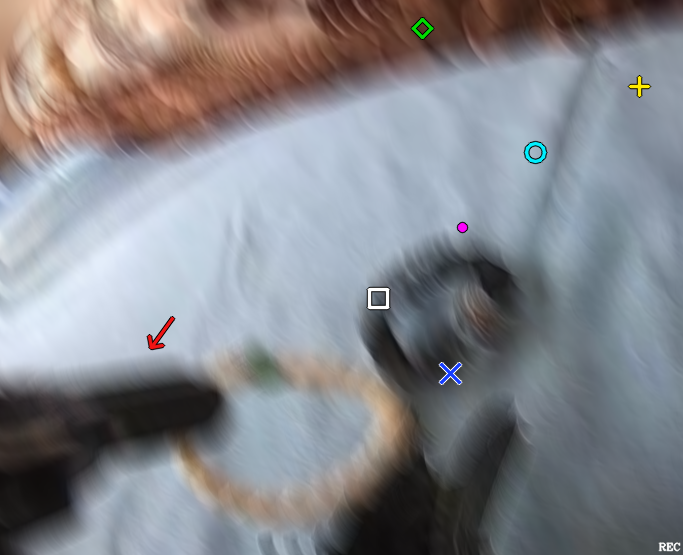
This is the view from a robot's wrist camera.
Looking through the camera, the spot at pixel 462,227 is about 0.255m away.
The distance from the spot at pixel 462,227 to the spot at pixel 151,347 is 0.167m.
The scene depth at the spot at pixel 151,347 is 0.314m.
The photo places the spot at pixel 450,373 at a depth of 0.201m.
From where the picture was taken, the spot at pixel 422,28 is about 0.418m away.
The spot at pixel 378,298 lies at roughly 0.234m from the camera.
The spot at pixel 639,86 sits 0.278m from the camera.
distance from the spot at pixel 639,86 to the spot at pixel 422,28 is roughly 0.183m
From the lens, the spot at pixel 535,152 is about 0.272m away.
